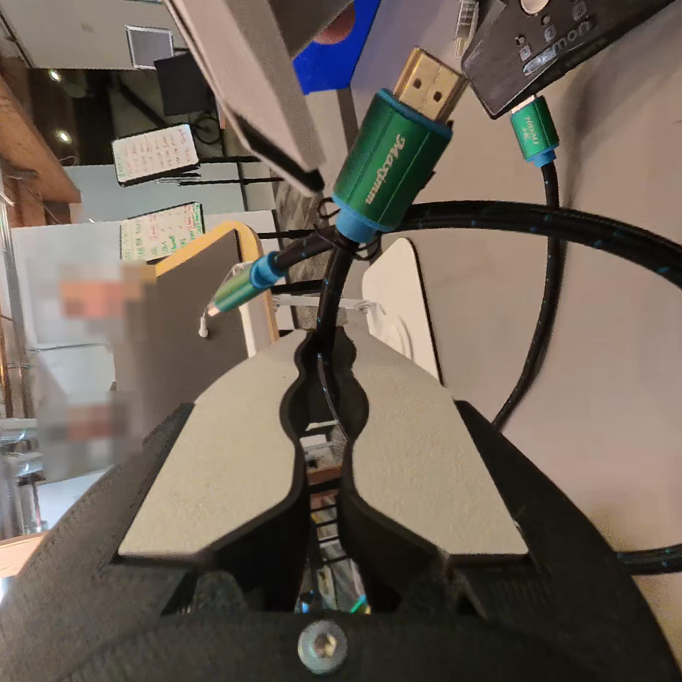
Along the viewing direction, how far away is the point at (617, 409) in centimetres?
23.0 cm.
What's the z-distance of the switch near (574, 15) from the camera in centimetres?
19.2 cm.
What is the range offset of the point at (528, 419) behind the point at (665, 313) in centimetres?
9.7 cm.
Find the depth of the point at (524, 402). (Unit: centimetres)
29.9 cm.
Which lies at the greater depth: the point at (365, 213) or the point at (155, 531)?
The point at (365, 213).
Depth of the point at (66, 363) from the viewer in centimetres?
415.0 cm.
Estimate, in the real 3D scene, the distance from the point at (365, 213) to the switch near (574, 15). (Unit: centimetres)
17.2 cm.
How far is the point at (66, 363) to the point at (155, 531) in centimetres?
499.3 cm.
